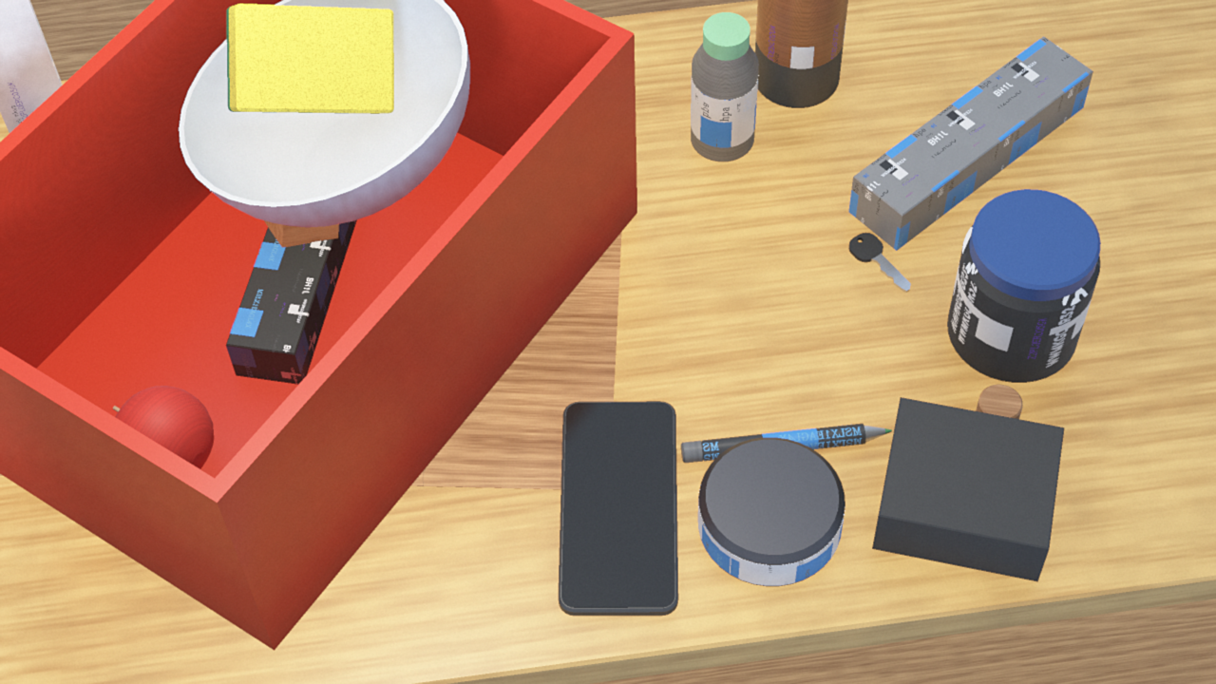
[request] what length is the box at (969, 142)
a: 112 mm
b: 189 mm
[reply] b
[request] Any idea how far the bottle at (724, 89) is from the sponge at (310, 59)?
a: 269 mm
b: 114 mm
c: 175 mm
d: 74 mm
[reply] a
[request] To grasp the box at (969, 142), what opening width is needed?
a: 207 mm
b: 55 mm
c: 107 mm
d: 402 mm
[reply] b
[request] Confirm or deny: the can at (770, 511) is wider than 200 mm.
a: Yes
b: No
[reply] b
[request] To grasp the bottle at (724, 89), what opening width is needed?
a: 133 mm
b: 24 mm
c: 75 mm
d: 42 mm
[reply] d
